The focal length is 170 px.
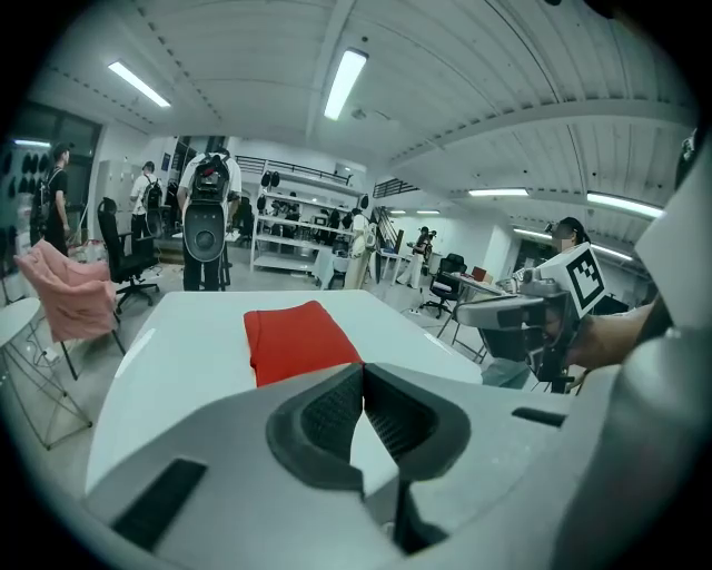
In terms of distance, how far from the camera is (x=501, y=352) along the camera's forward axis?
174 mm

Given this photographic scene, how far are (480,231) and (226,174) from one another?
592.3 centimetres

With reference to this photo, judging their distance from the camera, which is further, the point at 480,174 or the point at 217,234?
the point at 480,174

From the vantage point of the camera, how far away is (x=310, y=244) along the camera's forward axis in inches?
122.80

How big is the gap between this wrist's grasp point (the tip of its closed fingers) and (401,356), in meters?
0.34

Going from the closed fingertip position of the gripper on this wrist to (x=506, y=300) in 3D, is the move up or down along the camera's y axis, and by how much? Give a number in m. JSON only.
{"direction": "up", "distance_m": 0.032}

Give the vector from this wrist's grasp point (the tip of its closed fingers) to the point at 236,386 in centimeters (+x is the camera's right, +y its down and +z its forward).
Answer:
(-21.4, 12.4, 10.7)

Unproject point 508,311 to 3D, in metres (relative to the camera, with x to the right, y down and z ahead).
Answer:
(0.162, 0.032, 0.145)

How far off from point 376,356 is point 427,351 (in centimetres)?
16.7

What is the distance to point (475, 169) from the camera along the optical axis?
2.53 meters

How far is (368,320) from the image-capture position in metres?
0.56

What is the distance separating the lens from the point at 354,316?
0.56 m

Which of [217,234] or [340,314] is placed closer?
[340,314]

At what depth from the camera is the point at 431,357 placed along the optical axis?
1.368 feet

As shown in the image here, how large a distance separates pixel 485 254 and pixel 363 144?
14.704ft

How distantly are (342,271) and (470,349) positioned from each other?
2027mm

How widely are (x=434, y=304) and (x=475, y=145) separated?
2.81 m

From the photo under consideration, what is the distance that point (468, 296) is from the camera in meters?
1.75

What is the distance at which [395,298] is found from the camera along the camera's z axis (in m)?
3.19

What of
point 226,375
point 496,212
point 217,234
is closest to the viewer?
point 226,375

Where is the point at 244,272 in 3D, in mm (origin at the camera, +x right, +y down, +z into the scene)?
(-2067, -166, 2670)

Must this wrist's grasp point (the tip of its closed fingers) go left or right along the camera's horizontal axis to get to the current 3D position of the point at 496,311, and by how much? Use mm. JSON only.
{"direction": "right", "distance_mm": 143}

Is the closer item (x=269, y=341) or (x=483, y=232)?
(x=269, y=341)

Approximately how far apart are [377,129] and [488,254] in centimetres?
457.8

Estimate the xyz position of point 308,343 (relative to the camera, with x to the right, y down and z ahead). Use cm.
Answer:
(-9.9, 12.1, 30.9)

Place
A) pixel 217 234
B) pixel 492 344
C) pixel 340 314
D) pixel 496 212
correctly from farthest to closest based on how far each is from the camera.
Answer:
pixel 496 212, pixel 217 234, pixel 340 314, pixel 492 344

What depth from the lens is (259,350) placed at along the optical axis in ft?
0.86
